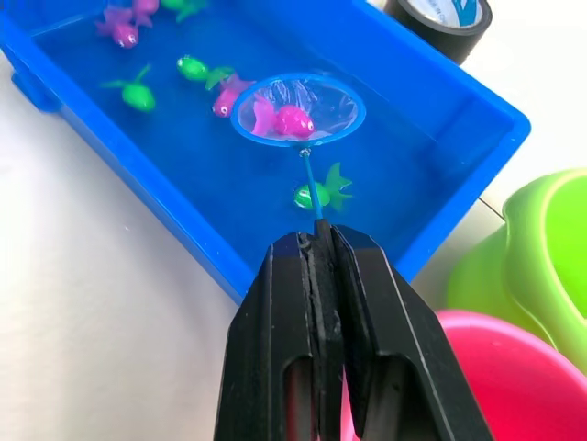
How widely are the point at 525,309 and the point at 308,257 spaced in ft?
0.45

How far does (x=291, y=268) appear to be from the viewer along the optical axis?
0.227 feet

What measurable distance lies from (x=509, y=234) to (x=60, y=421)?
24.0cm

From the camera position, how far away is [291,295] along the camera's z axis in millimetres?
64

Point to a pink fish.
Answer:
[227, 96]

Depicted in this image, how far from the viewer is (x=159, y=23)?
0.27m

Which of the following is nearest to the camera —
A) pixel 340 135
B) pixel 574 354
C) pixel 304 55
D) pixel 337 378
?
pixel 337 378

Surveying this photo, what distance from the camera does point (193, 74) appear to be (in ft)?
0.83

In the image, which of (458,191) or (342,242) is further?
(458,191)

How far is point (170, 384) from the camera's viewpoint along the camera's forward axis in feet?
0.62

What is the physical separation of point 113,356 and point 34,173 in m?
0.13

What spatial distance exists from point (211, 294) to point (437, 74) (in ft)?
0.67

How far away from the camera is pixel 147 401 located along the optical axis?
0.600 feet

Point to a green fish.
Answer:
(323, 192)

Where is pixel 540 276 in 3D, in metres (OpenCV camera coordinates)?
(0.108, 0.025, 0.154)

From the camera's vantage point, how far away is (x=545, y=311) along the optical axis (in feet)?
0.49

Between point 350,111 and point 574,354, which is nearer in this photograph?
point 574,354

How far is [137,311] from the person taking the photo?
0.659 ft

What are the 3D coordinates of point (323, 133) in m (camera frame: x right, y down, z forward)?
(0.017, -0.046, 0.196)

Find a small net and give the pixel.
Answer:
(298,109)
